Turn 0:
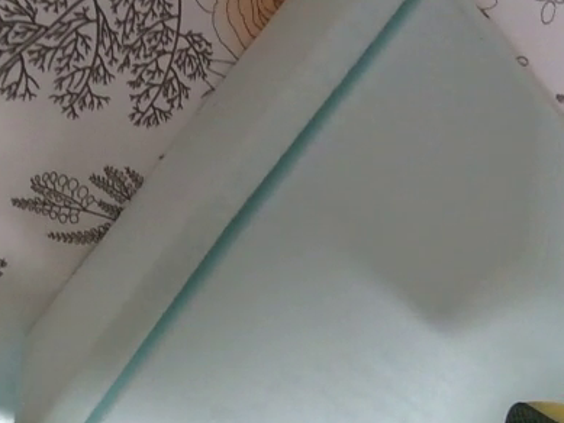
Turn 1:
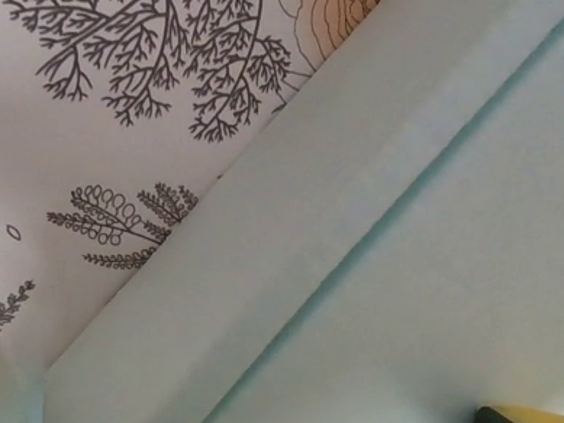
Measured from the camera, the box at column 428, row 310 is eight centimetres away.
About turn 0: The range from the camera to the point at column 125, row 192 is twelve centimetres.
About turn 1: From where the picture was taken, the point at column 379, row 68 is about nine centimetres away.
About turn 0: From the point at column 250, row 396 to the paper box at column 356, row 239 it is three centimetres.
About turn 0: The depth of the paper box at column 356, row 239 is ten centimetres.
